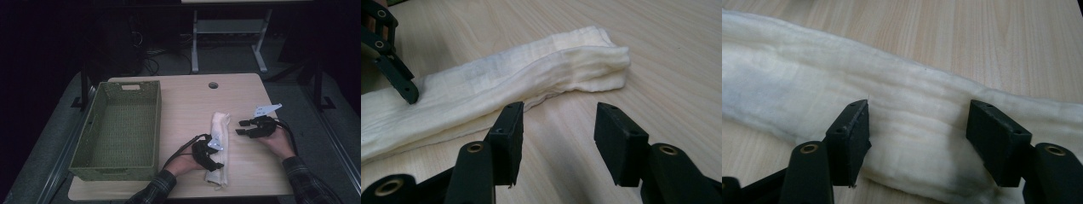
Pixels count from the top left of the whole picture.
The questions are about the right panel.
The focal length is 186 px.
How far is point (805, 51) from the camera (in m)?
0.11
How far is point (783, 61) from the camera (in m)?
0.11
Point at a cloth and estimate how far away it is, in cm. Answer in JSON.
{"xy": [807, 85], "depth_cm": 10.2}
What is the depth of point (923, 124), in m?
0.09
